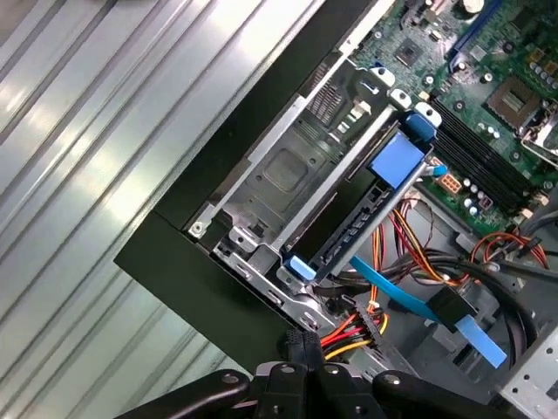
Query: Give me the depth of the disk located at (353,229).
[A] 205 mm
[B] 287 mm
[C] 146 mm
[D] 403 mm
Result: [A] 205 mm
Query: How far from the camera would you say the metal drive cage located at (288,175) is?
[A] 693 mm
[B] 972 mm
[C] 494 mm
[D] 352 mm
Result: [D] 352 mm
Query: How far does the camera sit from the surface at (240,287)?
[A] 402 mm
[B] 883 mm
[C] 183 mm
Result: [C] 183 mm
Query: Quick one: depth of the surface at (39,107)?
[A] 219 mm
[B] 878 mm
[C] 348 mm
[D] 552 mm
Result: [C] 348 mm
Query: What's the depth of the surface at (491,298) in this frame?
[A] 207 mm
[B] 431 mm
[C] 299 mm
Result: [C] 299 mm
